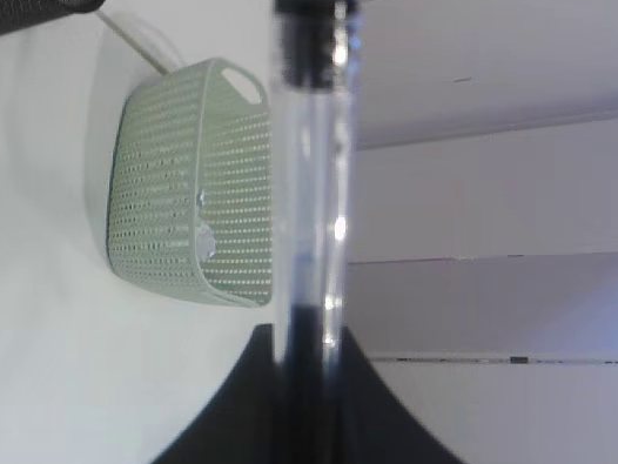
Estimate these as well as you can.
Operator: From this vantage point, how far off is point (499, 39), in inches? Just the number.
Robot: 56.8
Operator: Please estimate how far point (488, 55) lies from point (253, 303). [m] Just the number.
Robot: 1.249
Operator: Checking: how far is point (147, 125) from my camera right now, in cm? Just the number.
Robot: 47.1
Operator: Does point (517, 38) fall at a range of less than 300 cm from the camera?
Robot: yep
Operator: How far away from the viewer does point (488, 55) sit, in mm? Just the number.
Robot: 1506
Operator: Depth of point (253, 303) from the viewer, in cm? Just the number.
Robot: 49.1
